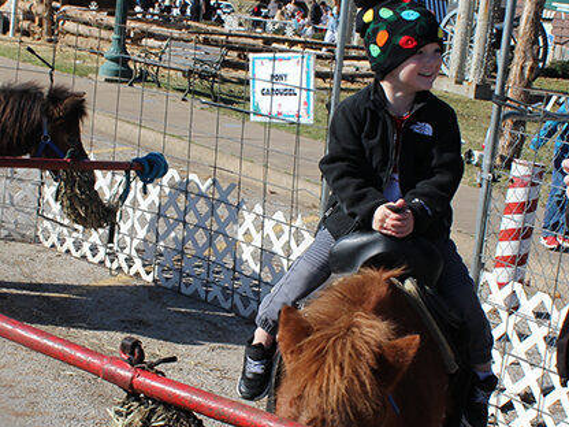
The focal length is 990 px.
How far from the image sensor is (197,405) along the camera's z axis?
7.22 ft

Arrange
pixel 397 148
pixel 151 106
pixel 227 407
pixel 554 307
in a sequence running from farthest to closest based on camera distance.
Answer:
1. pixel 151 106
2. pixel 554 307
3. pixel 397 148
4. pixel 227 407

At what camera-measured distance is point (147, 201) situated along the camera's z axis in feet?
25.8

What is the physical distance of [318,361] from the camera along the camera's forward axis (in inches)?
103

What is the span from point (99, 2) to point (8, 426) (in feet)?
91.4

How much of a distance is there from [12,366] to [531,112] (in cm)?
324

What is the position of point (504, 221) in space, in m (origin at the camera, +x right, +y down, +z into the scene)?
(1.65, 0.06, 7.43)

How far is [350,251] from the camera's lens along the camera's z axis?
343cm

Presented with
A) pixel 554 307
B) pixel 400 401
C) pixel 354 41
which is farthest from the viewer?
pixel 354 41

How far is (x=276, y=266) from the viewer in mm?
7072

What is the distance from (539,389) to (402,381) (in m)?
2.53

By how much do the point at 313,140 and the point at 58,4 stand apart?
15797 mm

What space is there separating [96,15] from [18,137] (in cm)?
1925

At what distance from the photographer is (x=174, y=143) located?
12382mm

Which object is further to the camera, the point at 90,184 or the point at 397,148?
the point at 90,184

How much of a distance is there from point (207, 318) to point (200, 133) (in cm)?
681

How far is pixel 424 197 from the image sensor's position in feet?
11.4

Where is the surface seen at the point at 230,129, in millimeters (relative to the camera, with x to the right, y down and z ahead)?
(-798, -1241, 14540)

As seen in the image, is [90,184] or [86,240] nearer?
[90,184]

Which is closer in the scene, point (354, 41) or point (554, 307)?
point (554, 307)

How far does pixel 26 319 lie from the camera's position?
6586mm

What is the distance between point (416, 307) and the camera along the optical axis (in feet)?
10.6

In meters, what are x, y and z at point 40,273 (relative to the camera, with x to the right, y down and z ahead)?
(-1.91, 0.47, 7.69)
